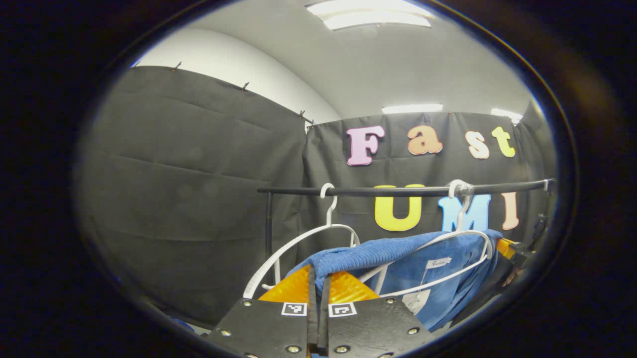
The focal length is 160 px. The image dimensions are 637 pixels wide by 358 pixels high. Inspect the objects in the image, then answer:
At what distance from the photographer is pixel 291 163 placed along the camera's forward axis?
1318 millimetres

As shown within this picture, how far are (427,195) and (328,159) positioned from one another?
1.089 m

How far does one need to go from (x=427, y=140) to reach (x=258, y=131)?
128.8 centimetres

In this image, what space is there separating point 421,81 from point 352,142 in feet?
6.586

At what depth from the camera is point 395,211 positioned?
897 mm

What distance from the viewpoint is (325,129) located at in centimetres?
143.0

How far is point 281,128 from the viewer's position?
1326mm

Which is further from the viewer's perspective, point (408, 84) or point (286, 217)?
point (408, 84)

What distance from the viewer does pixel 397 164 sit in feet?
3.362

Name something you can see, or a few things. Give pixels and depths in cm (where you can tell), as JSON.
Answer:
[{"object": "empty white hanger", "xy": [298, 243]}, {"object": "black rail", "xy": [398, 191], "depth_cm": 30.6}, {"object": "blue corduroy garment", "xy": [398, 258]}]

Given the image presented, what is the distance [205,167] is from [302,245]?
0.916 metres

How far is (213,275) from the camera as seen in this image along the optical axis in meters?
0.596

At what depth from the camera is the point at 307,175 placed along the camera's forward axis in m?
1.356

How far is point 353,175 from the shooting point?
1.178m

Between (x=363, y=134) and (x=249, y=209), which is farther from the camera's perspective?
(x=363, y=134)

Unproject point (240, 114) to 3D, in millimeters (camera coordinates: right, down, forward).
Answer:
(-587, -581, 1004)

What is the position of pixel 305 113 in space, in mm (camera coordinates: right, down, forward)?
(-144, -885, 1669)

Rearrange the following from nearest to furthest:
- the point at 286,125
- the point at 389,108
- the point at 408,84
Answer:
the point at 286,125 → the point at 408,84 → the point at 389,108
